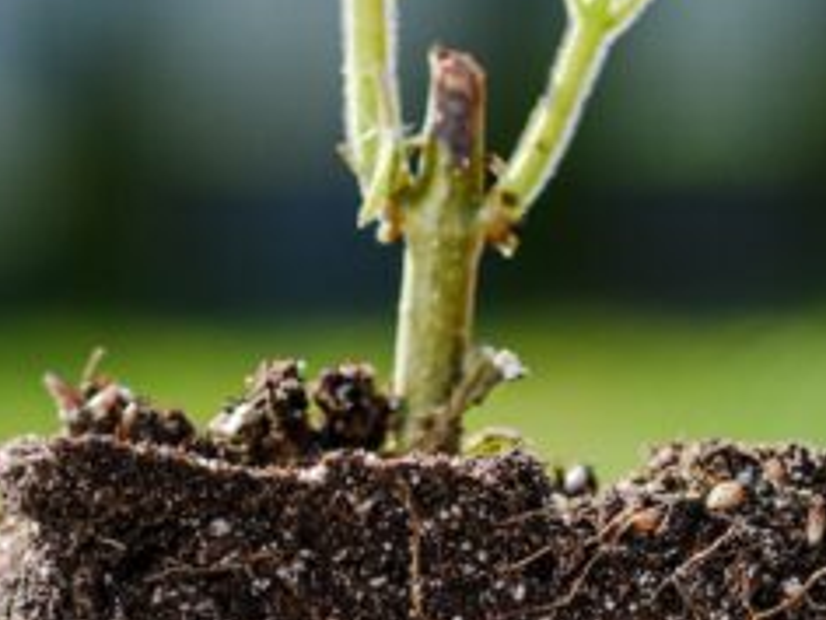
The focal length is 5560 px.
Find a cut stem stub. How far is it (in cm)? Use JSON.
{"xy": [442, 253], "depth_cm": 46.4}
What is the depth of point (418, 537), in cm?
45.0
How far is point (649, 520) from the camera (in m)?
0.451
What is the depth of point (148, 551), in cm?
45.1
